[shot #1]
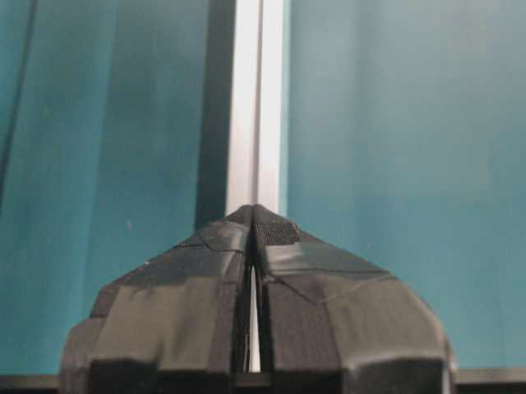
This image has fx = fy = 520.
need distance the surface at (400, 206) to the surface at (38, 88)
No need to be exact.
27cm
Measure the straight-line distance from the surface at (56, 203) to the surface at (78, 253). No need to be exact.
4cm
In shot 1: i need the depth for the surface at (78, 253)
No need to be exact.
35cm
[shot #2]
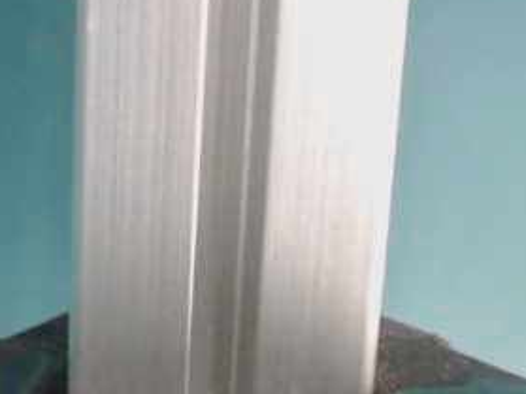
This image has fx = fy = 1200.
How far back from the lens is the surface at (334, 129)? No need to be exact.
11cm
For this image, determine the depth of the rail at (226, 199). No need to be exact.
12cm
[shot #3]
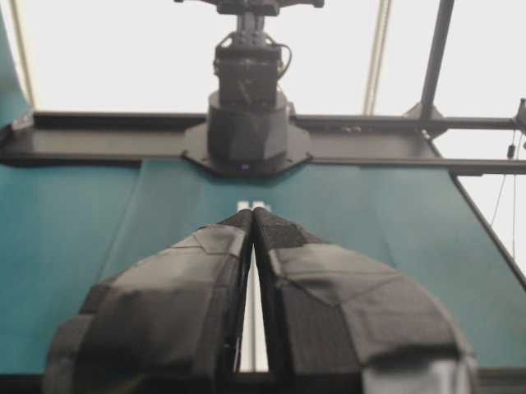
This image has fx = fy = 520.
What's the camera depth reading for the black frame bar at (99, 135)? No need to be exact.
93cm
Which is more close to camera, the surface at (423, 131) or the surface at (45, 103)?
The surface at (423, 131)
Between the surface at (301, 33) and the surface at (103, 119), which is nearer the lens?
The surface at (103, 119)
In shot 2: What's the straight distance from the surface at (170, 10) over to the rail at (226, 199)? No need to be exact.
2cm
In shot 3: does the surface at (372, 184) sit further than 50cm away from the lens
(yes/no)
Yes
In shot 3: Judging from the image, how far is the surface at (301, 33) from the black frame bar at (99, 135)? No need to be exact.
77cm
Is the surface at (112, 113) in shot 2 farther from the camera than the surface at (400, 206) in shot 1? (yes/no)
No
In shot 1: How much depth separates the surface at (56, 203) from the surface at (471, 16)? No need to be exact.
6cm
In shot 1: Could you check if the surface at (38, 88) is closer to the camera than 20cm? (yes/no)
No
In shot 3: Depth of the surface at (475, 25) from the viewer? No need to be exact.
146cm
